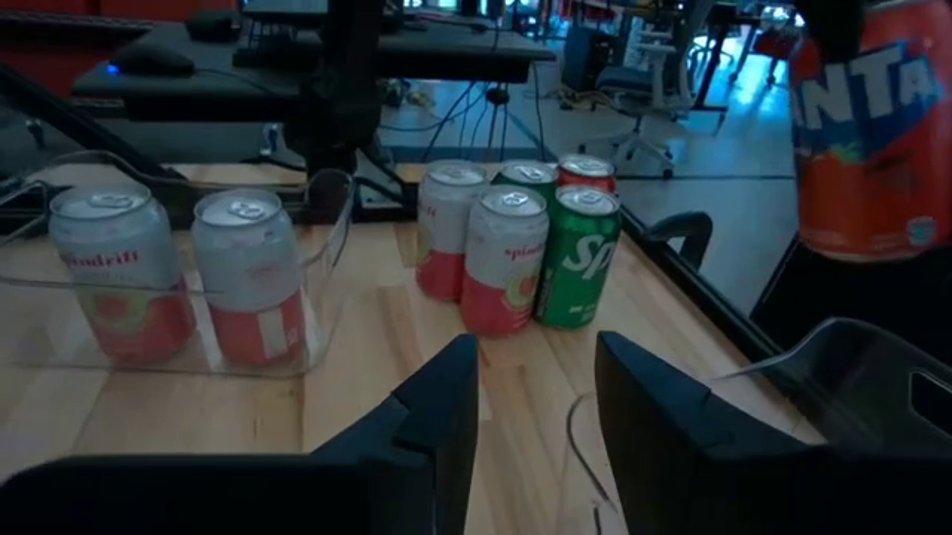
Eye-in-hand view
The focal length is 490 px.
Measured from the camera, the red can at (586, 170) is 462 millimeters away.
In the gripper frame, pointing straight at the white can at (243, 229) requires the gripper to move down.
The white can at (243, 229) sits 310 millimeters from the camera.
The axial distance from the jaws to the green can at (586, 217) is 282 millimeters.
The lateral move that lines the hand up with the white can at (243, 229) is 164 millimeters left.
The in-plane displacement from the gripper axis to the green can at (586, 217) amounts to 73 millimeters right and 41 millimeters down.
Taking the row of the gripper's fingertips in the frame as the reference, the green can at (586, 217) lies above it.
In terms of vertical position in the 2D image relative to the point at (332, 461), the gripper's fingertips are further up.
